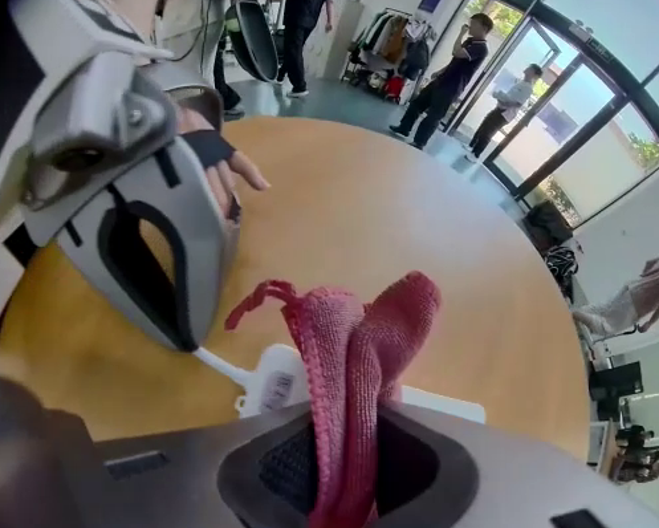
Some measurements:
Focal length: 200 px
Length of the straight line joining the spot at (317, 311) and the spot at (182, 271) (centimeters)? Roughly 7.3 centimeters.
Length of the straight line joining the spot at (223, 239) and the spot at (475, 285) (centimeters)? Roughly 28.3 centimeters.
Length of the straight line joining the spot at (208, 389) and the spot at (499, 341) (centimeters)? Roughly 31.7 centimeters.
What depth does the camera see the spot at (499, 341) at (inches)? Roughly 7.5 inches.
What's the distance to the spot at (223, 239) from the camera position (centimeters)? Roughly 10.0 centimeters.
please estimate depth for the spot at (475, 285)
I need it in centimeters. Roughly 22.8 centimeters.
